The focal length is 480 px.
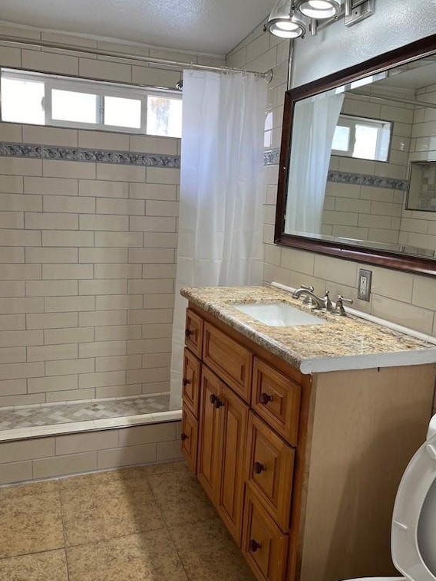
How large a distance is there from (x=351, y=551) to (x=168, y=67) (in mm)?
2821

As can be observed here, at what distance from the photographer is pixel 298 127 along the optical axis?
2.30 meters

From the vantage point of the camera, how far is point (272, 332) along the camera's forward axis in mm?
1556

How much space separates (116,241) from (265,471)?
2.00 m

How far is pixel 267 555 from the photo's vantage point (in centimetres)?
155

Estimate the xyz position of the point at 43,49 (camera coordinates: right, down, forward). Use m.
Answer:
(-1.04, -1.43, 2.85)

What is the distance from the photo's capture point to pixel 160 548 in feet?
6.43

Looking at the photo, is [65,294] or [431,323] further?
[65,294]

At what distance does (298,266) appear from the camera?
2.29 meters

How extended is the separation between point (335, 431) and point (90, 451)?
1.49 m

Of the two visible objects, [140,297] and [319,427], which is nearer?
[319,427]

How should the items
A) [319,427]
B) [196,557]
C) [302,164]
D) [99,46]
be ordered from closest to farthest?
[319,427], [196,557], [302,164], [99,46]

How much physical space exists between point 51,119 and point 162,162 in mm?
724

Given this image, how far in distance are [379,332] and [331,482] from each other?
20.4 inches

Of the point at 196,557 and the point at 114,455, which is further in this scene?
the point at 114,455

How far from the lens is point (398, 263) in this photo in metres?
1.67

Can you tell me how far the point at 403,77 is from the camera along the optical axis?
1650 mm

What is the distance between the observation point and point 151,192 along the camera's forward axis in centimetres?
318

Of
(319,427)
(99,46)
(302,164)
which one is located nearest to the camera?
(319,427)

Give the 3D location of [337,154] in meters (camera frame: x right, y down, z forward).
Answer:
(0.51, -0.58, 2.05)

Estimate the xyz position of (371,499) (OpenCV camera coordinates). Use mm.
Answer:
(470, 639, 1492)

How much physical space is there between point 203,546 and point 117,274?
69.7 inches

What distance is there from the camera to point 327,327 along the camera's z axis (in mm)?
1667
